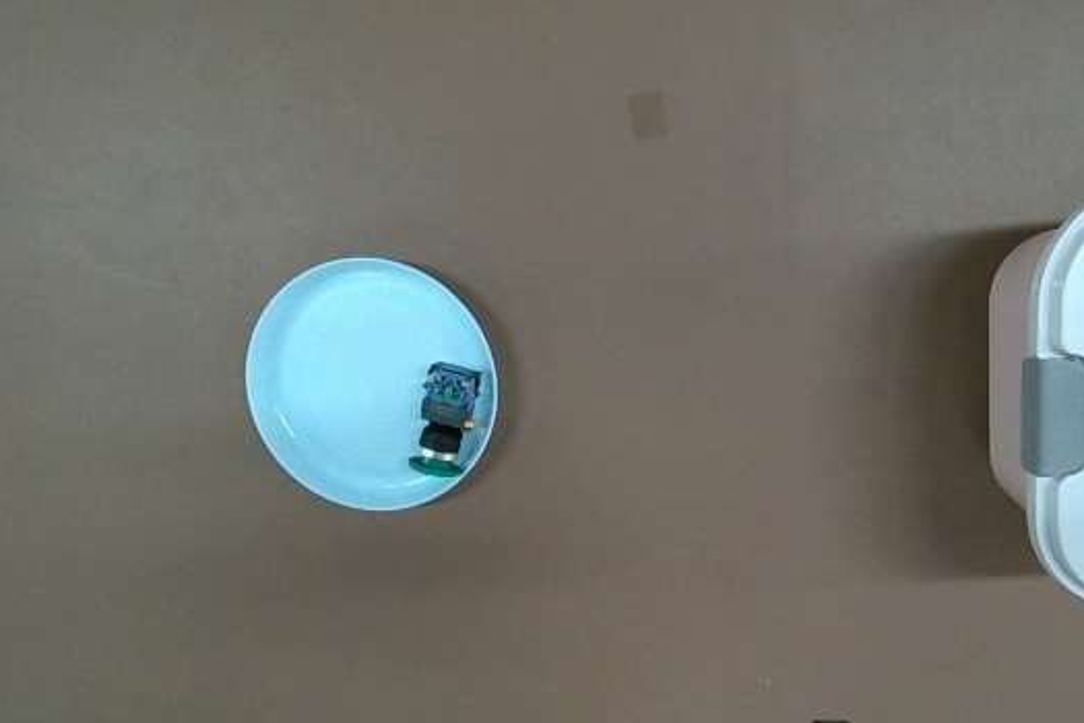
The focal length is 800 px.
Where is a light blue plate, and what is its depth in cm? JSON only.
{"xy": [349, 335], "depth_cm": 58.5}
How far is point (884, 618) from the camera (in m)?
0.611
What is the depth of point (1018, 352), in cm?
45.3
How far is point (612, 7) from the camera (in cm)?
53.3
